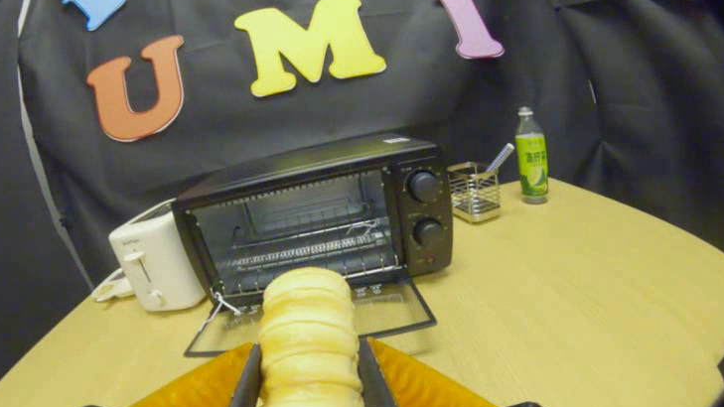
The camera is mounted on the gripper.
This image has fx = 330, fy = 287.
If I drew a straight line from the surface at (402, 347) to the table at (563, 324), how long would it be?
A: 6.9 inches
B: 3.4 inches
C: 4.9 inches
A
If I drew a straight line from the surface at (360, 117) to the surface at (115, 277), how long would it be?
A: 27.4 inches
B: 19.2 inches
A
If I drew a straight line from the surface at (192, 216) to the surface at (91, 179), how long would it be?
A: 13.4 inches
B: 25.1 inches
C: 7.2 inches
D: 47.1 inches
B
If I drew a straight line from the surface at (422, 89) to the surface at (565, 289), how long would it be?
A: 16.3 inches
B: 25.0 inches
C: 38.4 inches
B
